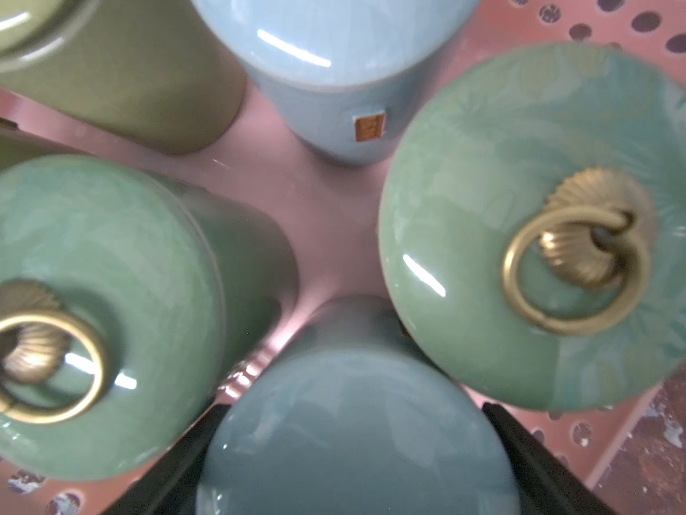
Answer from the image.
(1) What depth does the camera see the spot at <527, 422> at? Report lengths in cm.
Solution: Estimated at 13.7 centimetres.
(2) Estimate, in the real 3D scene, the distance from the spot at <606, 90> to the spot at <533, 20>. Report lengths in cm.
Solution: 9.9 centimetres or so.
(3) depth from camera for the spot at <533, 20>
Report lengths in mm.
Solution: 124 millimetres.
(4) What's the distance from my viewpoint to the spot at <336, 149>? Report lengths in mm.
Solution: It's 121 millimetres away.
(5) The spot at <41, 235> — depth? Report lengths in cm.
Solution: Close to 6.9 centimetres.
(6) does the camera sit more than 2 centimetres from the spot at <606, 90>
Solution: yep
